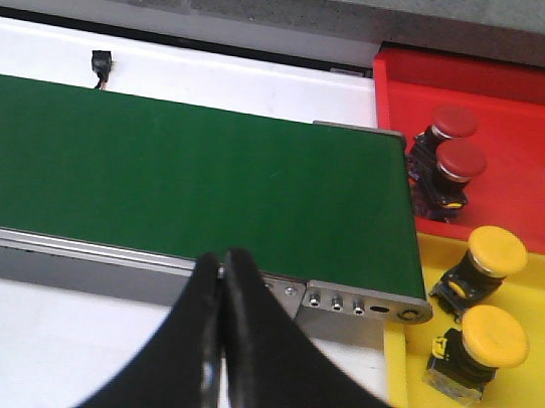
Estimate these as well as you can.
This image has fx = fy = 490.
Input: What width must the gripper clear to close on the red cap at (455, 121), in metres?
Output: 0.035 m
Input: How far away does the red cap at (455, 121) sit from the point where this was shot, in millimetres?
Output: 423 mm
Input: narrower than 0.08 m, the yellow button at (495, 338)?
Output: yes
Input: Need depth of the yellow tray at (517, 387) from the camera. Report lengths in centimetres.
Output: 35.2 cm
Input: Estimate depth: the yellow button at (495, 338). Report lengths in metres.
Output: 0.295 m
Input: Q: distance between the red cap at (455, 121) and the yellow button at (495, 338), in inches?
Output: 7.5 in
